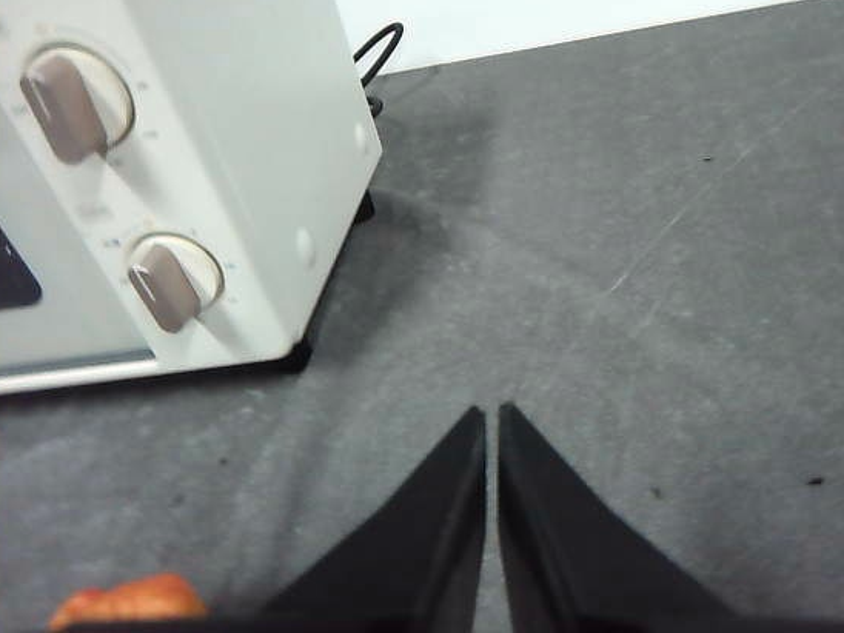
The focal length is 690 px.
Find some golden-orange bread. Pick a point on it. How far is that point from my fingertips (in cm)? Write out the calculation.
Where the fingertips would meet: pixel (493, 428), depth ≈ 12.3 cm
Golden-orange bread: pixel (162, 595), depth ≈ 21.0 cm
Forward = object depth - fingertip depth = 21.0 - 12.3 = 8.7 cm
Right of the fingertips ≈ -9.9 cm
Down from the fingertips ≈ 7.1 cm
Total distance = √(forward² + right² + down²) = √(8.7² + (-9.9)² + 7.1²) = 15.0 cm
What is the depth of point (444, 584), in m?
0.078
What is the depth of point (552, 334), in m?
0.327
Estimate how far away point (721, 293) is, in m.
0.328
